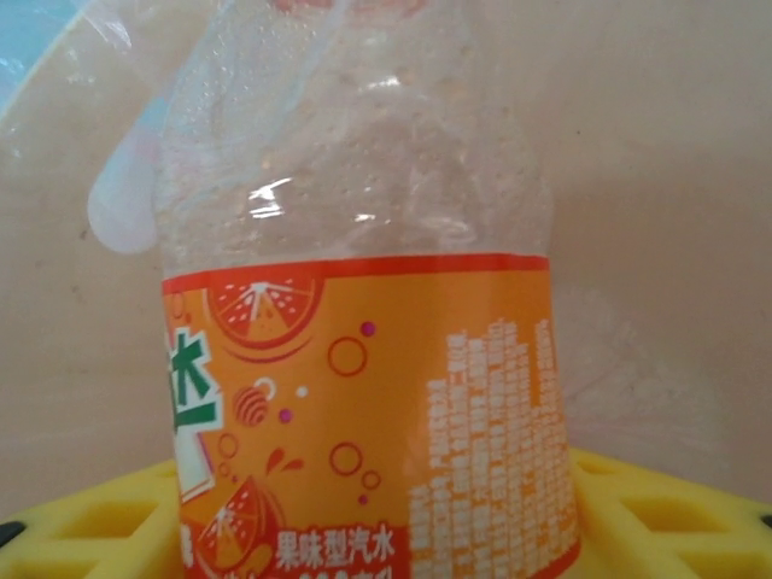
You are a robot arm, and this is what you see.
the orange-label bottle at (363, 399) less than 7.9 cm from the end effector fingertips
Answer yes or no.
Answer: yes
